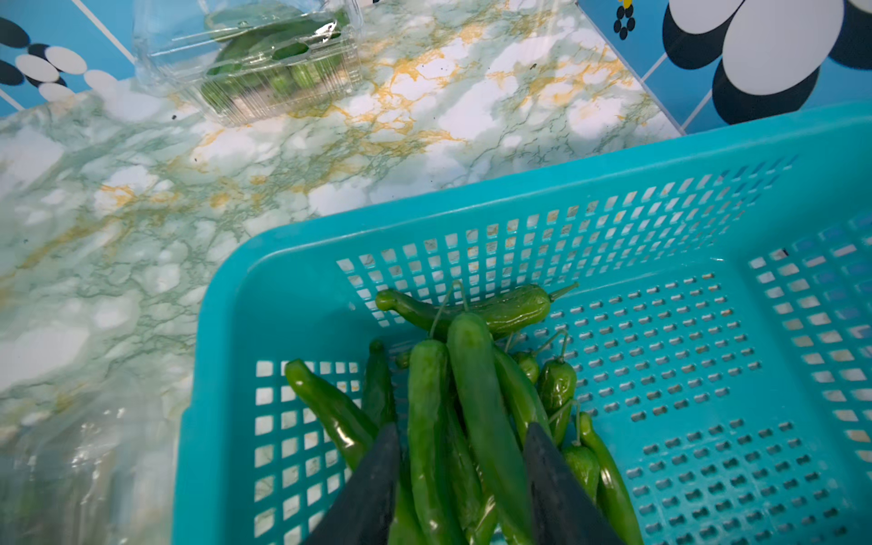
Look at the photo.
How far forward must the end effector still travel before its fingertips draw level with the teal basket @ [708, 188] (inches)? 4.0 inches along the approach axis.
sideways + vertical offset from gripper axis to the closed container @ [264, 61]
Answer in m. Move the gripper 0.163 meters left and 0.118 meters up.
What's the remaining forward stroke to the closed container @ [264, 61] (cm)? Around 24.1 centimeters forward.
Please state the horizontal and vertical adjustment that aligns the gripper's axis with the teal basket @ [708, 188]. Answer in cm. To center the teal basket @ [708, 188] on the tool axis, the gripper moves 13.5 centimeters right and 5.0 centimeters up.
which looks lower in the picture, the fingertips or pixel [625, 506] Pixel [625, 506] is lower in the picture.
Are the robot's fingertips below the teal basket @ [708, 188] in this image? Yes.
